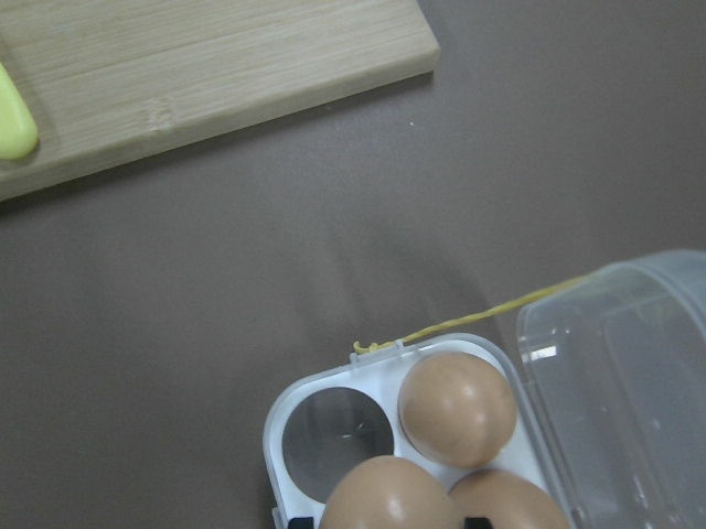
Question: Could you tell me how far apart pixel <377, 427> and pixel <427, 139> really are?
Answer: 148 millimetres

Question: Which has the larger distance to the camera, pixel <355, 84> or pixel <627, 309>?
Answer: Pixel <355, 84>

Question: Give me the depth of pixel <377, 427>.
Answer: 199 millimetres

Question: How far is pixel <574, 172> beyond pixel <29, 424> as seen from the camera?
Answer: 60 millimetres

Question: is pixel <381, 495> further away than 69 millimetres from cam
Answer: Yes

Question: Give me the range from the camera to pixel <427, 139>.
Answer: 267 millimetres

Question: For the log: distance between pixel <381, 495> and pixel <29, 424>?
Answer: 157 millimetres

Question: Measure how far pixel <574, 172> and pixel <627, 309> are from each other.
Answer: 101 millimetres

